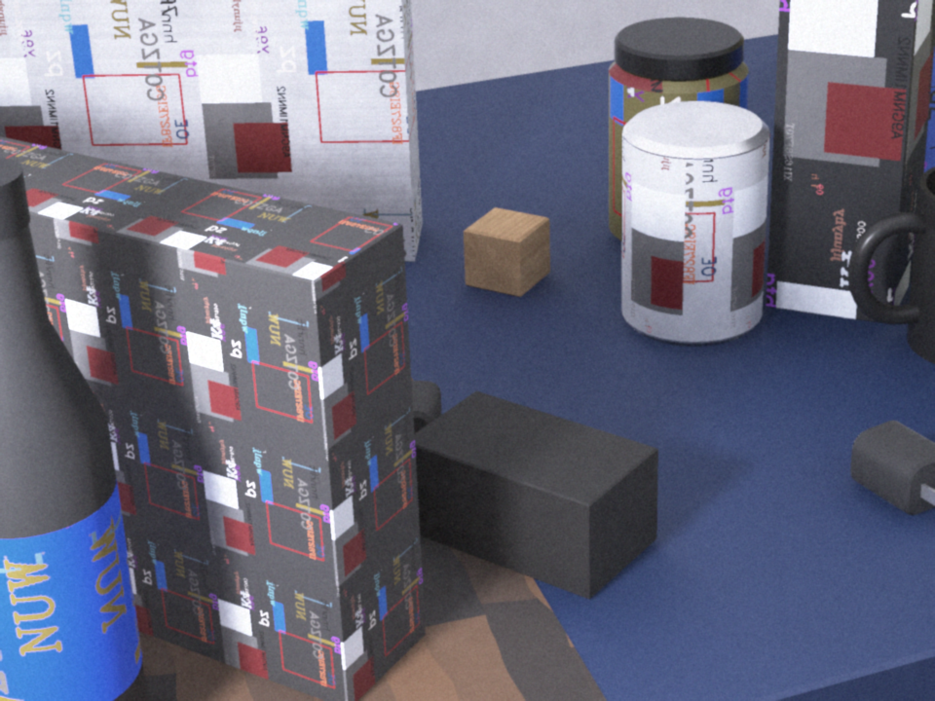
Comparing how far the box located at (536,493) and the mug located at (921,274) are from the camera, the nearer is the box.
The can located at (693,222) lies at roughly 92 cm from the camera.
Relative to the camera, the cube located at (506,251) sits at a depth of 100 cm.
